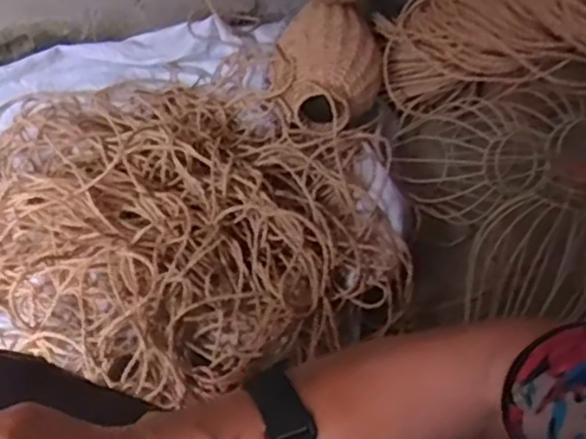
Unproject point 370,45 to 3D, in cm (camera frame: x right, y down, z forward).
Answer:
(12.4, -28.4, 112.4)

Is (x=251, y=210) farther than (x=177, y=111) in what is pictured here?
No

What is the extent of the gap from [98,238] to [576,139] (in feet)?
2.303

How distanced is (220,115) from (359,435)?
86.9cm

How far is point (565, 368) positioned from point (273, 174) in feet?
2.572

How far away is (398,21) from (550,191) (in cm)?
43.2

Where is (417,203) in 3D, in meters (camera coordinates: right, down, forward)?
(0.193, -0.024, 1.067)

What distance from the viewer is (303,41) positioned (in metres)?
1.075

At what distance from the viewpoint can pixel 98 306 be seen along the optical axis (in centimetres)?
92.1

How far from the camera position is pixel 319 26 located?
108.1cm

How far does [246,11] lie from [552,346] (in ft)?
3.655

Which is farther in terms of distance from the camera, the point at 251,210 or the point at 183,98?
the point at 183,98

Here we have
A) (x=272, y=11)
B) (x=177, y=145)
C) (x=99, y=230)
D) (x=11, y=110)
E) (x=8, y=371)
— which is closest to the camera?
(x=8, y=371)

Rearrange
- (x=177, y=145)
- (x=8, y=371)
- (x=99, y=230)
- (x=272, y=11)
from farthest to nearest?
1. (x=272, y=11)
2. (x=177, y=145)
3. (x=99, y=230)
4. (x=8, y=371)

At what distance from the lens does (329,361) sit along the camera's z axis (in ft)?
1.246

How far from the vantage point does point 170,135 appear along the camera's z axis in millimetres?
1043

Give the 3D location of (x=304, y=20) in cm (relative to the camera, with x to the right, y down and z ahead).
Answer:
(1.6, -34.1, 116.8)

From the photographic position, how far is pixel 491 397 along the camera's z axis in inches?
14.54

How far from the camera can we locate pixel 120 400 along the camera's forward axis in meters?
0.491

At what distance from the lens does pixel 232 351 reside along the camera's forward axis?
918 mm

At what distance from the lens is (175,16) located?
1.278 metres

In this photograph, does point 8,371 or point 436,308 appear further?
point 436,308

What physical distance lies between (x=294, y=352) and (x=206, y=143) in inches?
15.34
